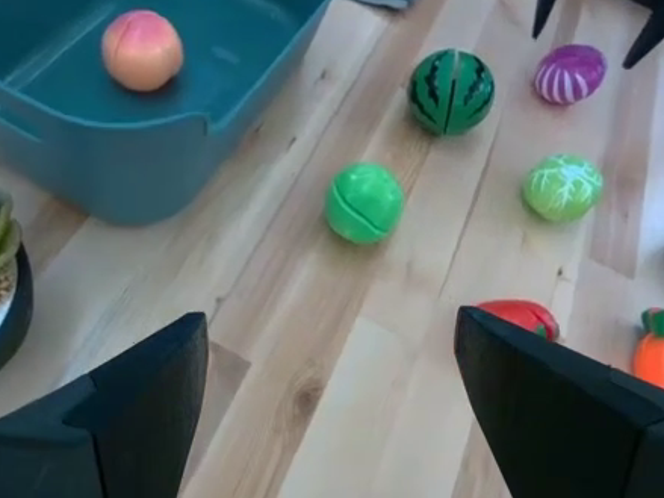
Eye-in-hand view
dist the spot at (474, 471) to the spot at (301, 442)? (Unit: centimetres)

It comes to 10.2 cm.

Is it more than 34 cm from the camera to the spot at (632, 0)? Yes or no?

Yes

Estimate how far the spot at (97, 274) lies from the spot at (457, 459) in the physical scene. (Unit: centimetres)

Around 23.6 cm, point to point.

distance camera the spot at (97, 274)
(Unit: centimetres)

About 27.7 cm from the camera.

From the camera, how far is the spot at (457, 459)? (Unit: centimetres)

Maybe 29.1 cm.

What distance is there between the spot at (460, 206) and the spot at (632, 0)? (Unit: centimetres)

Straight line: 41.1 cm.

